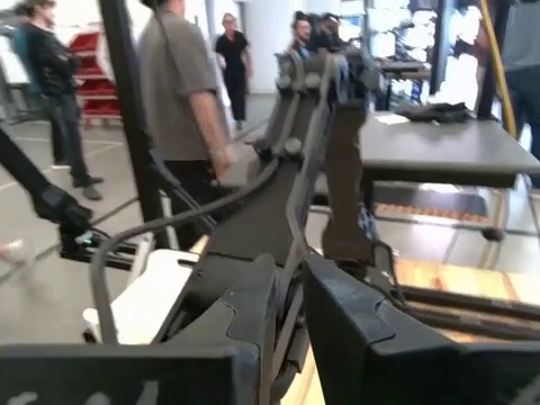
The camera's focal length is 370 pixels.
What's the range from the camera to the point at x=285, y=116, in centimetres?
28.1 cm
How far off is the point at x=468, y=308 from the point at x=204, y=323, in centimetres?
63.8 cm
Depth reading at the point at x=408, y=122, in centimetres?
117.7 cm
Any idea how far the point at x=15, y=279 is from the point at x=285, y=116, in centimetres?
243.5 cm
